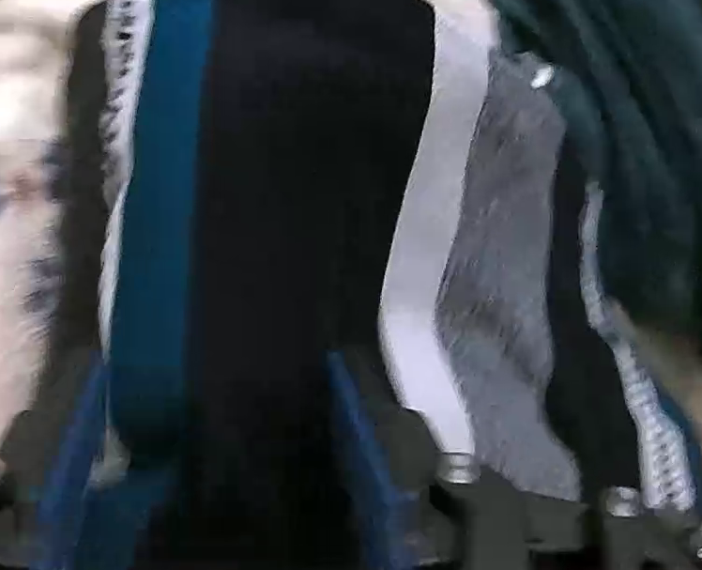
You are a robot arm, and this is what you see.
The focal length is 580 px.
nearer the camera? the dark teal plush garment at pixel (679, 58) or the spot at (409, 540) spot at (409, 540)
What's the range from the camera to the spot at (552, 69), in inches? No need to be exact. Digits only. 14
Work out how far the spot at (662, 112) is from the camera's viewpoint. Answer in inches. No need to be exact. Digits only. 14
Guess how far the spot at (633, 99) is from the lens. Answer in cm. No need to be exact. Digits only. 36
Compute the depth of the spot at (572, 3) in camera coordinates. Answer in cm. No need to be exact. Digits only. 36
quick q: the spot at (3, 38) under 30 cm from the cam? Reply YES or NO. YES.
